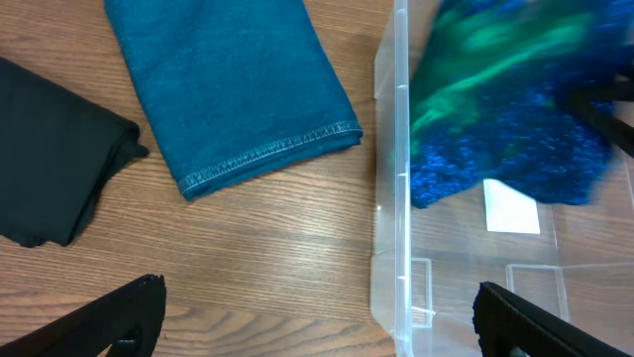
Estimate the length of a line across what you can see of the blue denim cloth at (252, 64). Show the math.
Real size ≈ 21.0 cm
Opposite edges: (141, 106), (318, 40)
Size in the image = √((318 - 141)² + (106 - 40)²) = 189 px
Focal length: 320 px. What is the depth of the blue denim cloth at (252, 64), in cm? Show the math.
Depth = focal length · real size / size in the image = 320 · 21.0 / 189 = 35.6 cm
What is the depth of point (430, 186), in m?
0.363
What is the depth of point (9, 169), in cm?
31.1
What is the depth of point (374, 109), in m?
0.425
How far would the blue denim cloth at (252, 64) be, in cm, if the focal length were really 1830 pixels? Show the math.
Depth = focal length · real size / size in the image = 1830 · 21.0 / 189 = 203.3 cm
